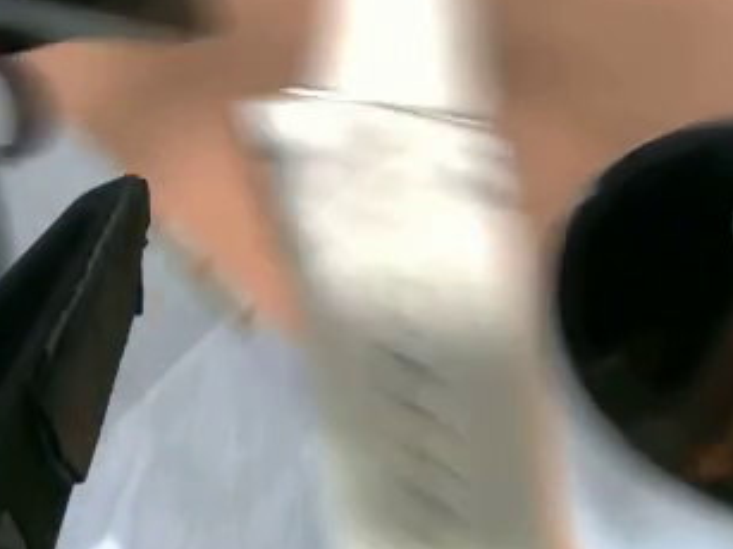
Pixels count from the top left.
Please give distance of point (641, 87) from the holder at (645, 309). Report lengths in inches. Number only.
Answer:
14.2
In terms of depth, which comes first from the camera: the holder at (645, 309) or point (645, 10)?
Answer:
holder at (645, 309)
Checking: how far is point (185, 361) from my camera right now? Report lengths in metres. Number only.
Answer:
1.454
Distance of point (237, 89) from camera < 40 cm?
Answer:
nope
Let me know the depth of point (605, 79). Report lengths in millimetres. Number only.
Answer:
578
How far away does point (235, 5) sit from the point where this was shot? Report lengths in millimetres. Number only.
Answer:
761
